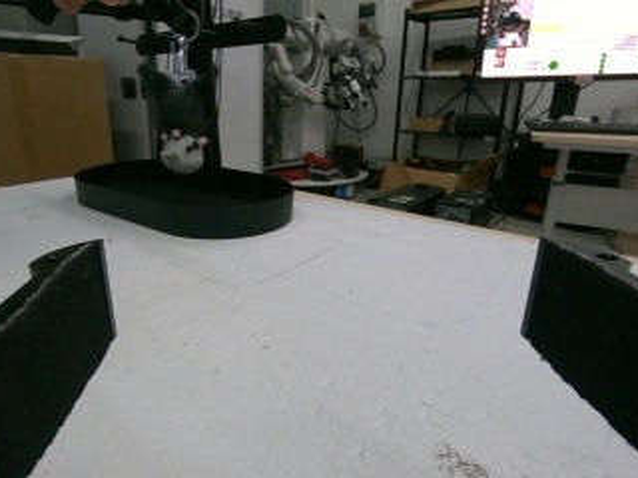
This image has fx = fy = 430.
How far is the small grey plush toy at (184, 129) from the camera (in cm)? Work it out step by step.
Actual size ≈ 11.1 cm
Edges: (171, 76), (195, 171)
Size in the image = √((195 - 171)² + (171 - 76)²) = 98 px
Distance = focal length × actual size / size in the image = 430 × 11.1 / 98 = 48.7 cm
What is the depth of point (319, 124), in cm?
317.2
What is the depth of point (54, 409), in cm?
7.1
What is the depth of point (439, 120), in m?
2.877
